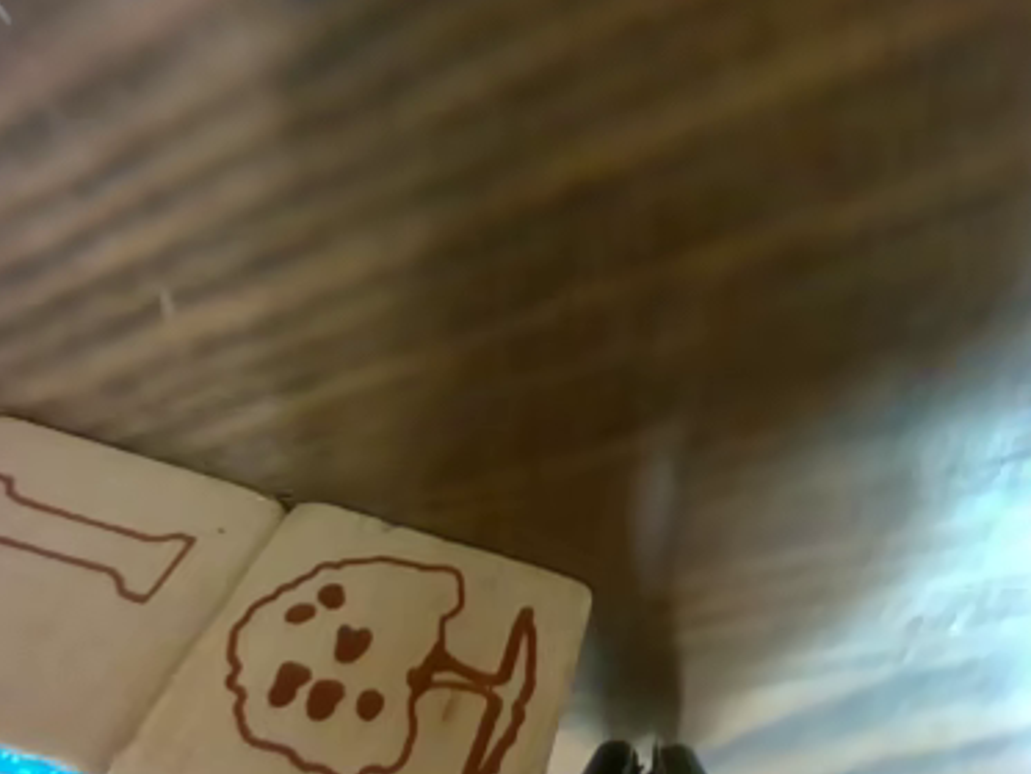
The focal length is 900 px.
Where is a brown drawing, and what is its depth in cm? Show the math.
Pixel: (324, 659)
Endpoints: (226, 652), (530, 697)
Apparent span = √((530 − 226)² + (697 − 652)²) = 307 px
Real span ≈ 2.6 cm
Depth = focal length × real span ÷ apparent span = 900 × 2.6 ÷ 307 = 7.6 cm
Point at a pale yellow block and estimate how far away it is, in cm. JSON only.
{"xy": [349, 731], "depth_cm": 7.2}
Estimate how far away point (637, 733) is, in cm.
10.0
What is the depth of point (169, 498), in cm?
8.4
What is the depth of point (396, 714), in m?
0.07
